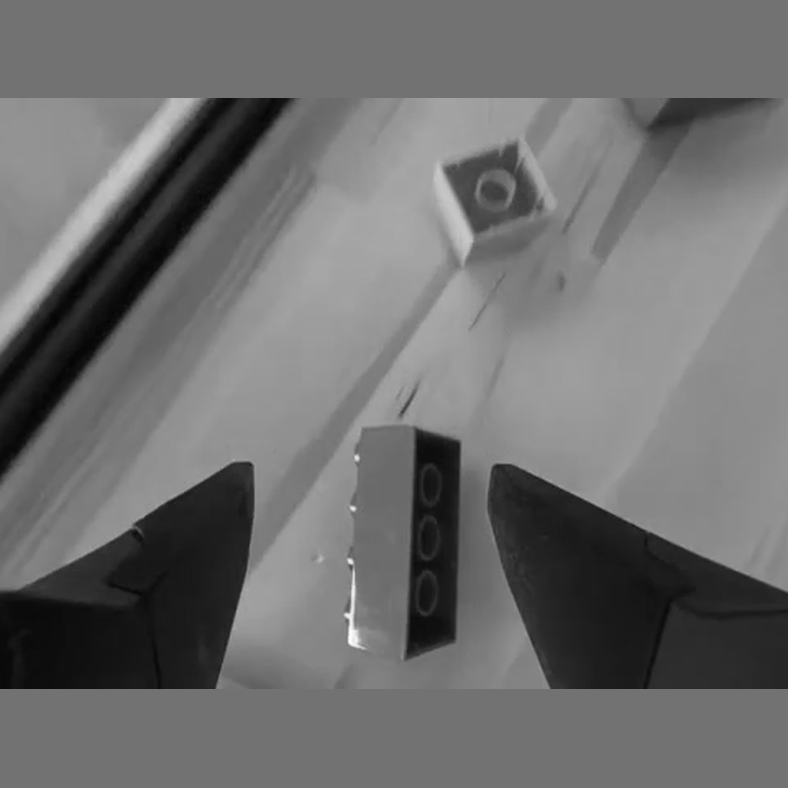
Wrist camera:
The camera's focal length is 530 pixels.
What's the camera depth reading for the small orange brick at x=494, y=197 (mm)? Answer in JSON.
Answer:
{"value_mm": 184}
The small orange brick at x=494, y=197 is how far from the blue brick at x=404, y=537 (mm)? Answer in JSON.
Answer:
{"value_mm": 120}
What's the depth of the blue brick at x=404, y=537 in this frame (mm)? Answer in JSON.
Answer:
{"value_mm": 149}
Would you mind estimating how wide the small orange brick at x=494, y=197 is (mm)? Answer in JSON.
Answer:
{"value_mm": 37}
